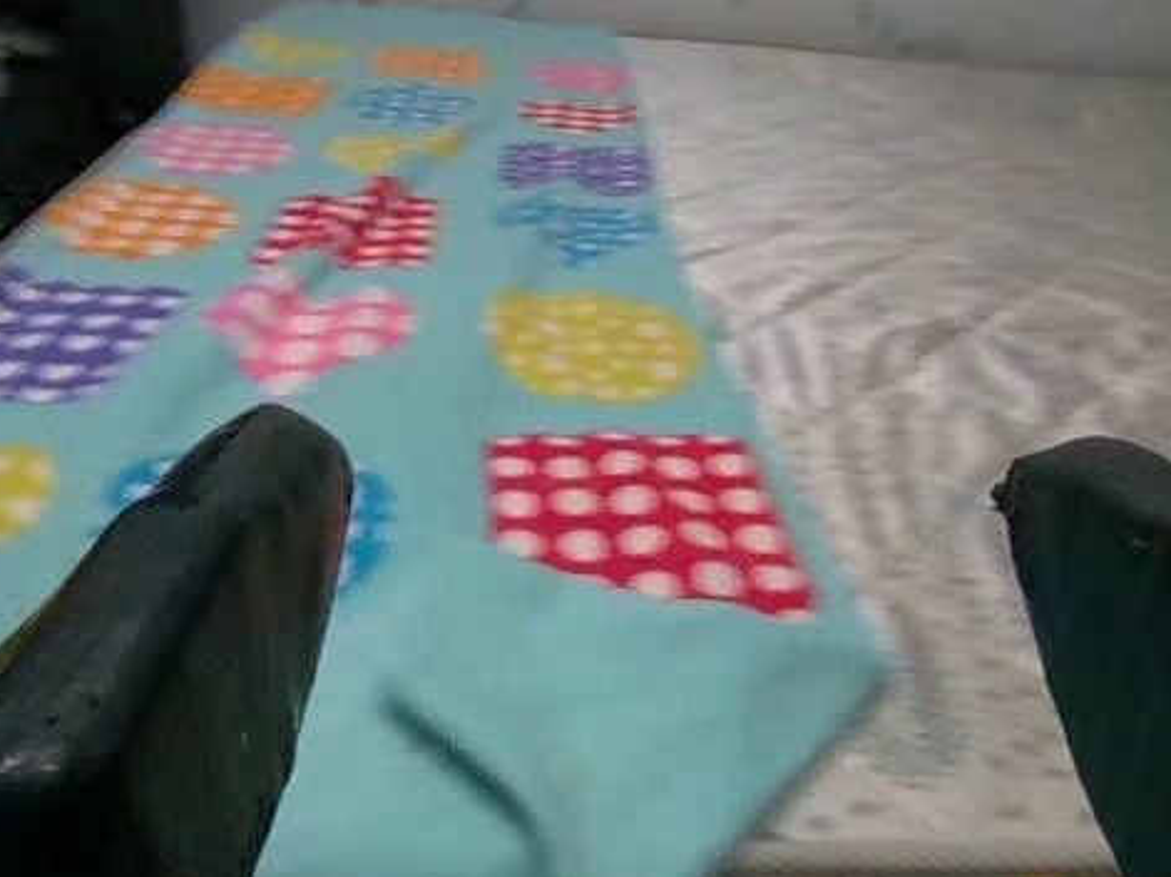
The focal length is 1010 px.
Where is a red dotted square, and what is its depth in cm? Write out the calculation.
Pixel: (655, 515)
Edges: (487, 486), (790, 532)
Apparent size = √((790 − 487)² + (532 − 486)²) = 306 px
Actual size ≈ 14.5 cm
Distance from the camera = focal length × actual size / apparent size = 1010 × 14.5 / 306 = 47.9 cm
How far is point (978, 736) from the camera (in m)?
0.381
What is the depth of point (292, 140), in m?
0.907
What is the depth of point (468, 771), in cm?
32.6
